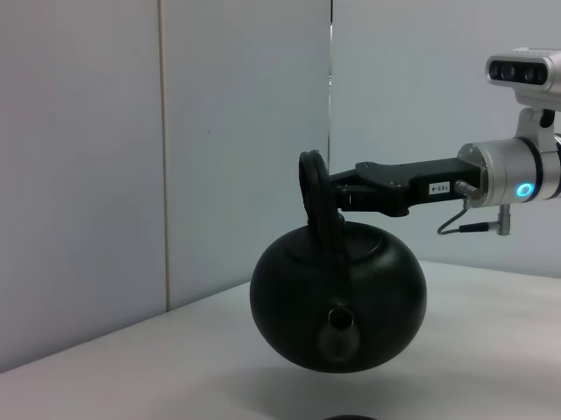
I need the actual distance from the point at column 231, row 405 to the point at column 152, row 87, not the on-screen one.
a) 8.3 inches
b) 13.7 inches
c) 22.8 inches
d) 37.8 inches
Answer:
b)
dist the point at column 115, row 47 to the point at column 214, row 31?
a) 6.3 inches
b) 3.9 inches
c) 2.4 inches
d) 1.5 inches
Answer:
a)
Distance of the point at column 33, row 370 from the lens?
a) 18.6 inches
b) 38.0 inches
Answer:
a)
